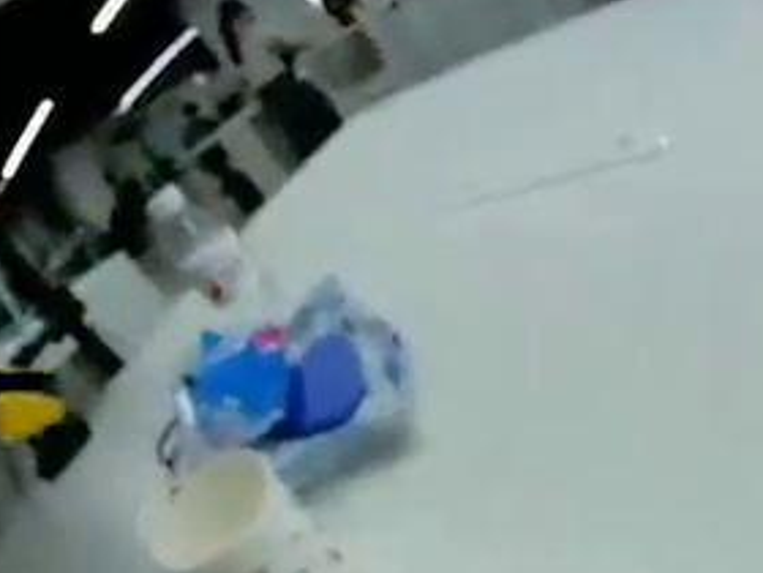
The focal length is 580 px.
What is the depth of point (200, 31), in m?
4.244
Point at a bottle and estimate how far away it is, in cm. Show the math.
Position in the image: (200, 244)
Edges: (151, 197), (250, 295)
Apparent span = sqrt((250 - 151)**2 + (295 - 197)**2) = 139 px
Actual span ~ 12.6 cm
Depth = focal length * actual span / apparent span = 580 * 12.6 / 139 = 52.6 cm
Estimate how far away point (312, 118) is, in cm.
351.8
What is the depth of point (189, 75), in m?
4.432
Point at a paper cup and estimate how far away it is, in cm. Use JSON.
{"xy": [241, 557], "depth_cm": 22.4}
